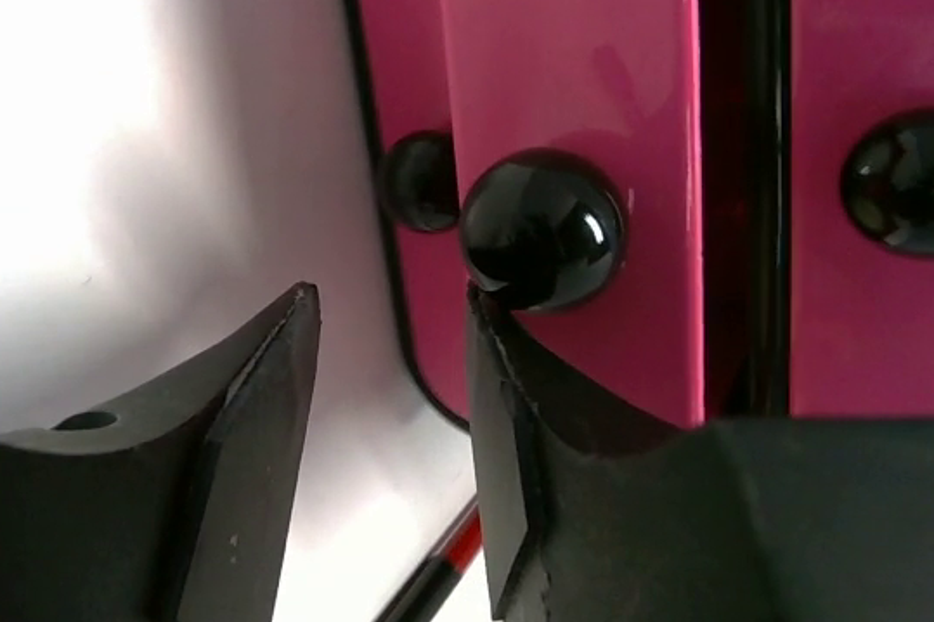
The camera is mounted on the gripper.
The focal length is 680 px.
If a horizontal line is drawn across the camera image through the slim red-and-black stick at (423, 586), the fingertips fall above it.
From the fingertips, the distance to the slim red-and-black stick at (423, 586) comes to 160 millimeters.
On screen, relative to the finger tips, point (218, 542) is lower.
